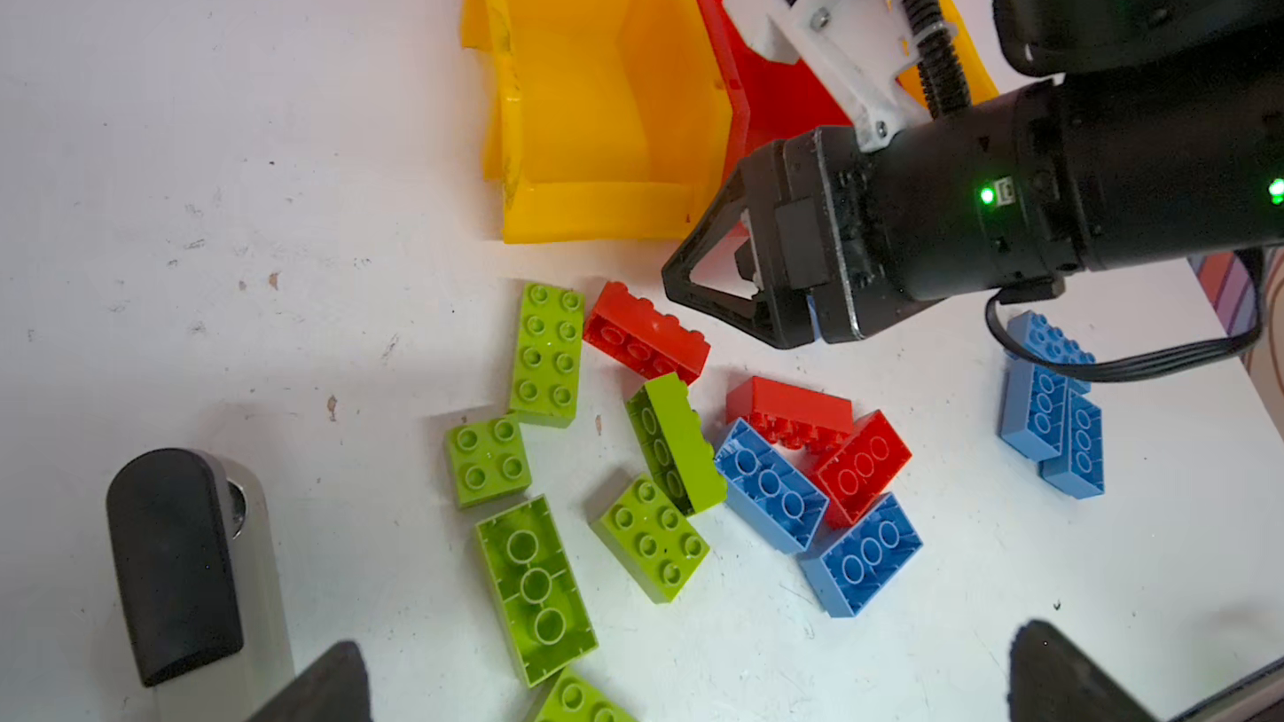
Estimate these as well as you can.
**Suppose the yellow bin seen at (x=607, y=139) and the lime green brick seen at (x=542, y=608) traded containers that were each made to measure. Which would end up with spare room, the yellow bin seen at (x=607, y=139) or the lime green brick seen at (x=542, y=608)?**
the lime green brick

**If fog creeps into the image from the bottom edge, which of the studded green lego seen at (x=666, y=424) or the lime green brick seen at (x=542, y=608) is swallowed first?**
the lime green brick

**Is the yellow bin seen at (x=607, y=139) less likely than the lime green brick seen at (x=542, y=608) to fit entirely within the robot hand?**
yes

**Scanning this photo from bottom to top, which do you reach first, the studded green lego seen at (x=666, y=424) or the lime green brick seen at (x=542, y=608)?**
the lime green brick

